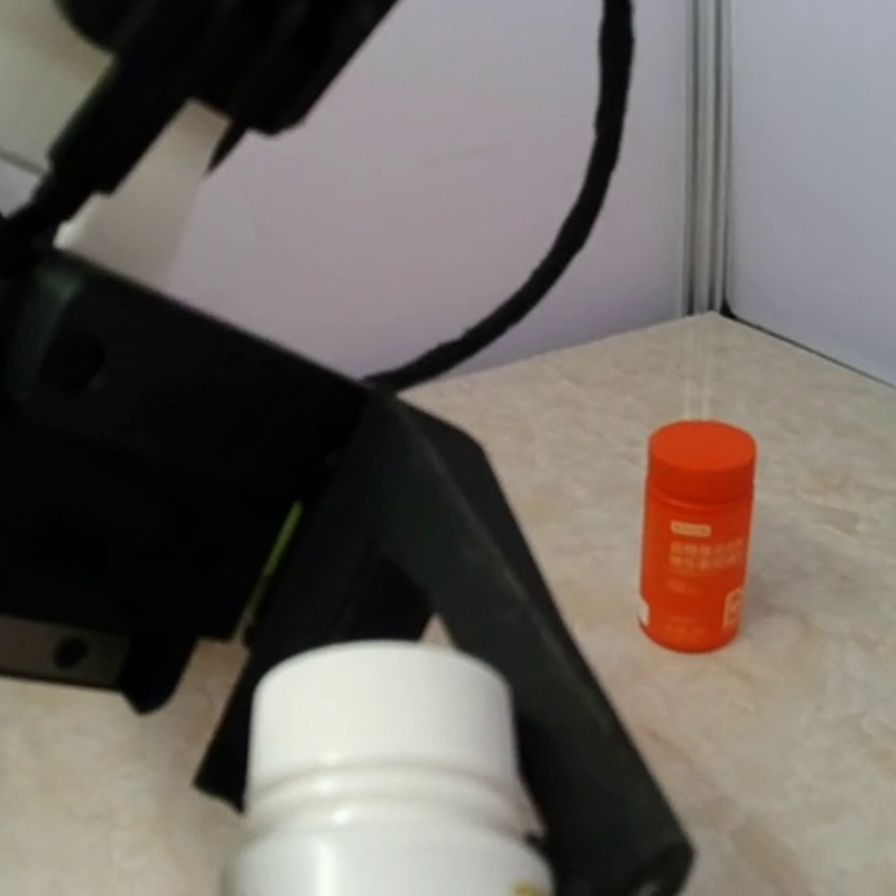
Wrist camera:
To make the orange-red bottle at (700, 461)'s bounding box enclose the white bottle at (385, 791) as well, do you extend it on the left or right side?
Options: left | right
=> left
Put a dot at the midpoint of the orange-red bottle at (700, 461) and the white bottle at (385, 791): is the orange-red bottle at (700, 461) to the dot's left or right?
Options: left | right
=> right
If you slide a card upward over the picture from the bottom, which of the orange-red bottle at (700, 461) or the white bottle at (385, 791) disappears later?
Options: the white bottle | the orange-red bottle
=> the orange-red bottle
Suppose one were moved onto the camera's line of sight to the other, both keeping their distances. Which of the white bottle at (385, 791) or the orange-red bottle at (700, 461) would do the blocking?
Options: the white bottle | the orange-red bottle
=> the white bottle
Printing this photo line by line beginning at the top, would the orange-red bottle at (700, 461) start printing later than the white bottle at (385, 791)?
Options: no | yes
=> no
